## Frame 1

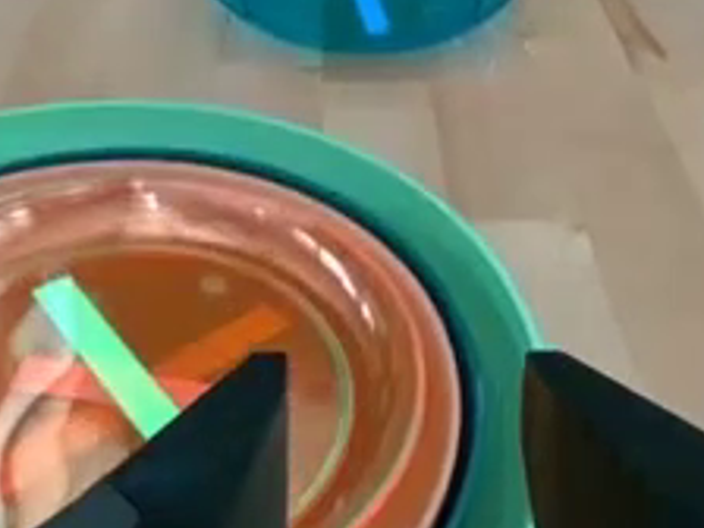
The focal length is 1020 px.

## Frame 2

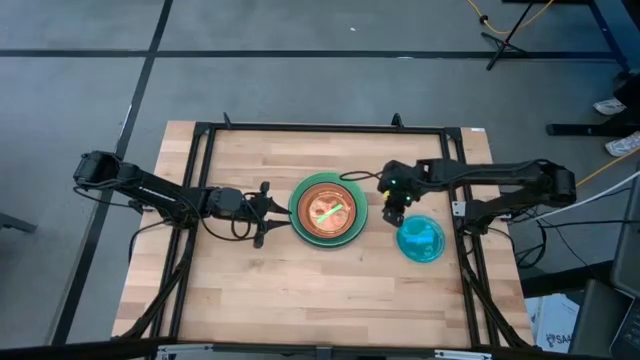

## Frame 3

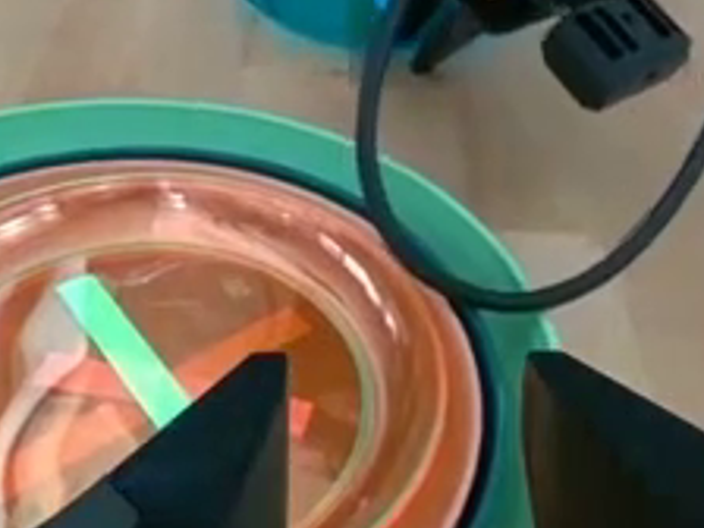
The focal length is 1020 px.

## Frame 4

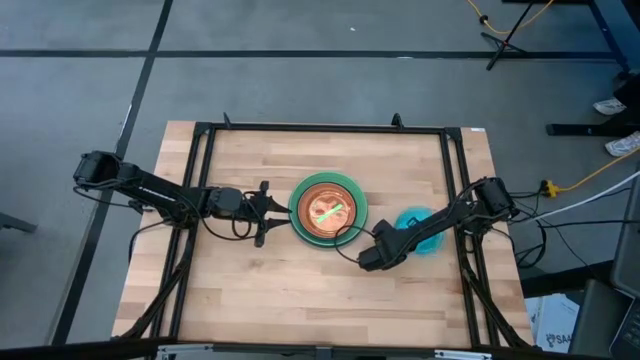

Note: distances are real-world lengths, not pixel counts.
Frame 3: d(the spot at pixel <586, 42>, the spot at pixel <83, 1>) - 25.9 centimetres
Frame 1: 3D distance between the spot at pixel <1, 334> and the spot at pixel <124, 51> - 20.6 centimetres
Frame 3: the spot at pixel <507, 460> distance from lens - 24.3 centimetres
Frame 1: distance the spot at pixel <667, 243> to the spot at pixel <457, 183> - 7.8 centimetres
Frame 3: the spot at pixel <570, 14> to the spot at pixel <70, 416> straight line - 21.8 centimetres
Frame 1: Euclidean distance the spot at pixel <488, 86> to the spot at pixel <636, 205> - 9.5 centimetres
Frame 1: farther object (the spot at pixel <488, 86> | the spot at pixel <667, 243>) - the spot at pixel <488, 86>
